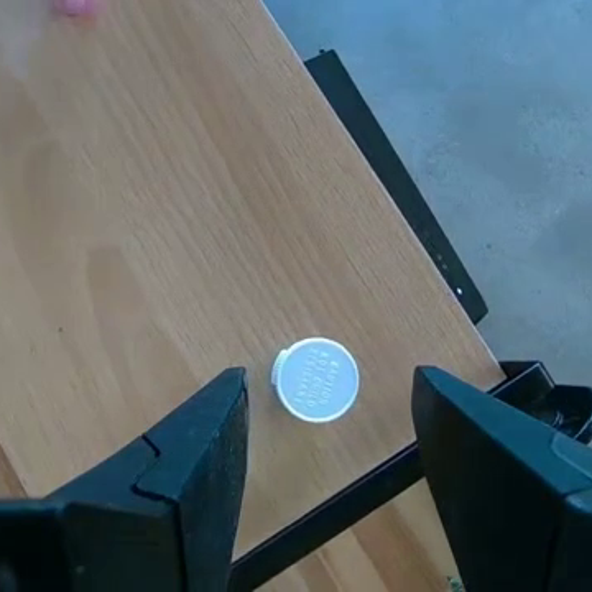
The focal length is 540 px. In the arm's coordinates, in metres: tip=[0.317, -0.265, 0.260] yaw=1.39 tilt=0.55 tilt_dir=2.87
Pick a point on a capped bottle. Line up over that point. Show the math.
Capped bottle: at (314, 379)
Spot straight below the gripper: (313, 391)
Offset right in the image ~ 0.000 m
Offset up in the image ~ 0.004 m
Image right, in the arm's axes = (cos(yaw), sin(yaw)) = (cos(1.39), sin(1.39)) = (0.180, 0.984)
Image up, in the arm's axes = (-sin(yaw), cos(yaw)) = (-0.984, 0.180)
Move = offset right * image right + offset up * image up = 0.000 * (0.180, 0.984) + 0.004 * (-0.984, 0.180) = (-0.004, 0.001) m
New position = tip + move = (0.317, -0.265) + (-0.004, 0.001) = (0.313, -0.264) m
Distance to move = sqrt((-0.004)**2 + 0.001**2) = 0.004 m
Already lined up (within 0.02 m)? 0.004 < 0.02, so yes
